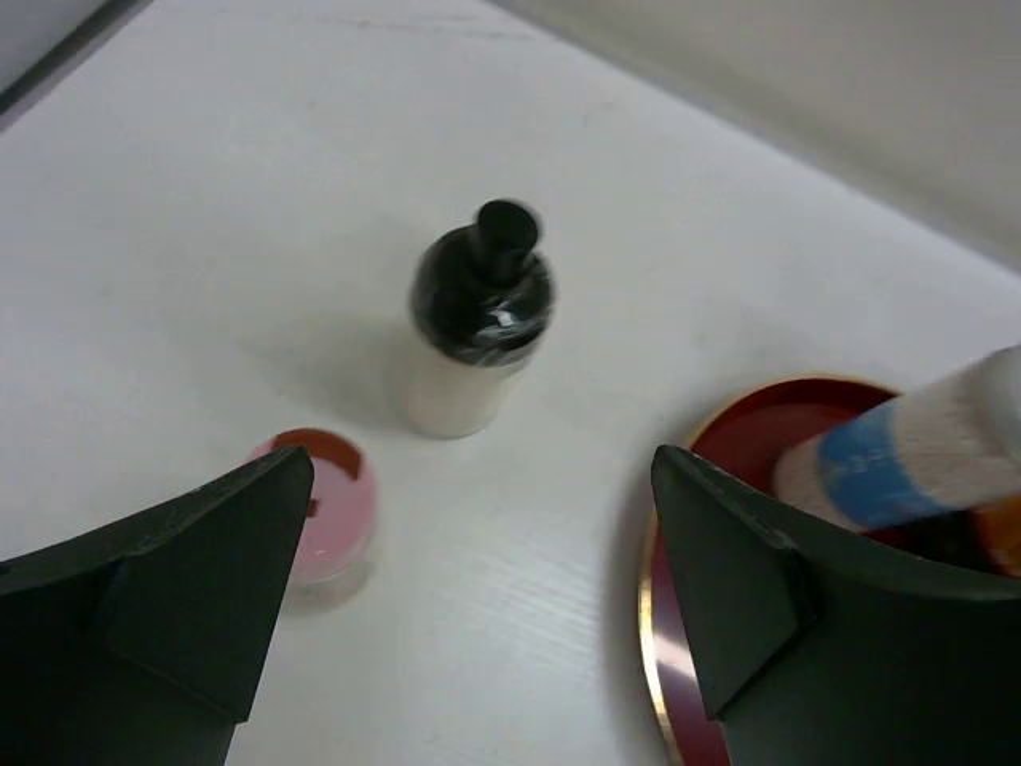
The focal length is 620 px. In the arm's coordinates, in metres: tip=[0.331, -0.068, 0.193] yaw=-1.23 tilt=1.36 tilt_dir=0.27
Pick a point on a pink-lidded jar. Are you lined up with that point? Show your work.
Pink-lidded jar: at (326, 503)
Spot straight below the gripper: (381, 583)
Gap right in the picture ≈ -0.033 m
Gap up in the picture ≈ 0.009 m
Picture right, in the arm's axes = (cos(yaw), sin(yaw)) = (cos(-1.23), sin(-1.23)) = (0.334, -0.942)
Picture up, in the arm's axes = (-sin(yaw), cos(yaw)) = (0.942, 0.334)
Move = gap right * picture right + gap up * picture up = -0.033 * (0.334, -0.942) + 0.009 * (0.942, 0.334) = (-0.003, 0.034) m
Target = tip + move = (0.331, -0.068) + (-0.003, 0.034) = (0.328, -0.034) m
Distance to move = sqrt((-0.003)^2 + 0.034^2) = 0.034 m
Lined up (within 0.02 m)? 0.034 >= 0.02, so no
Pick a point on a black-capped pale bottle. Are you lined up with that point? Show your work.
Black-capped pale bottle: at (479, 319)
Spot straight below the gripper: (381, 583)
Gap right in the picture ≈ 0.016 m
Gap up in the picture ≈ 0.080 m
Picture right, in the arm's axes = (cos(yaw), sin(yaw)) = (cos(-1.23), sin(-1.23)) = (0.334, -0.942)
Picture up, in the arm's axes = (-sin(yaw), cos(yaw)) = (0.942, 0.334)
Move = gap right * picture right + gap up * picture up = 0.016 * (0.334, -0.942) + 0.080 * (0.942, 0.334) = (0.081, 0.012) m
Target = tip + move = (0.331, -0.068) + (0.081, 0.012) = (0.412, -0.056) m
Distance to move = sqrt(0.081^2 + 0.012^2) = 0.082 m
Lined up (within 0.02 m)? 0.082 >= 0.02, so no
